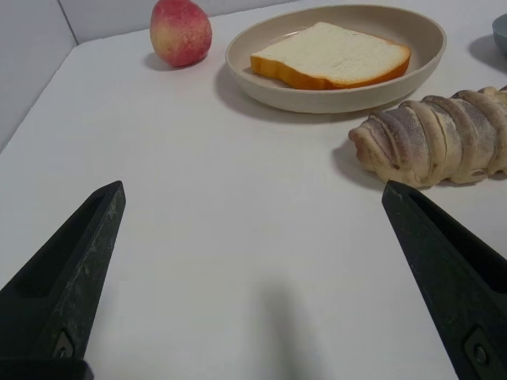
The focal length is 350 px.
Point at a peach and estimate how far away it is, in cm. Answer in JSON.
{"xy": [179, 28], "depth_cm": 40.5}
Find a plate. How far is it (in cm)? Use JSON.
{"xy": [398, 25], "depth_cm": 38.3}
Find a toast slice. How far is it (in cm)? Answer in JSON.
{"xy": [330, 58], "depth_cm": 34.3}
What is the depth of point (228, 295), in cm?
20.6
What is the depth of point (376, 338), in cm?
17.5
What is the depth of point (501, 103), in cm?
22.8
